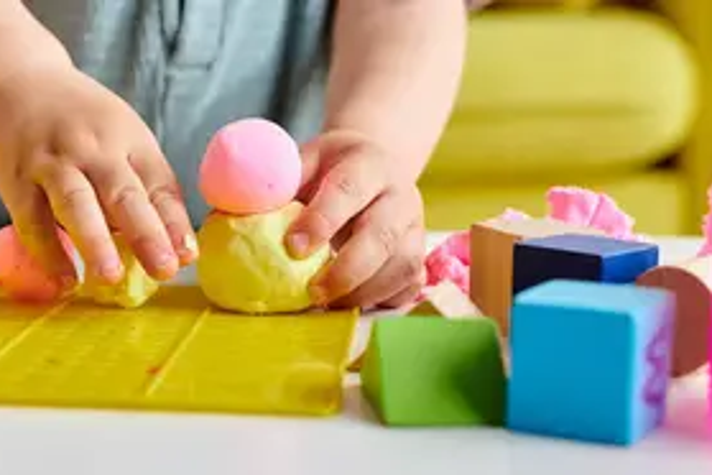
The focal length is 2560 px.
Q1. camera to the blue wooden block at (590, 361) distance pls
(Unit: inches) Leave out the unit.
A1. 24.8

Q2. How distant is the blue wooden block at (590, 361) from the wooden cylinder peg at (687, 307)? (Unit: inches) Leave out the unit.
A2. 2.8

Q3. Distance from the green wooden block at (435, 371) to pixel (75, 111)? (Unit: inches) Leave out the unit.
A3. 9.2

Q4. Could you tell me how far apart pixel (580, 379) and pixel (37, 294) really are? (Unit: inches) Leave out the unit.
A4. 9.2

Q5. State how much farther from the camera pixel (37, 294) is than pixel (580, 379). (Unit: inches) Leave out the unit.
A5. 7.0

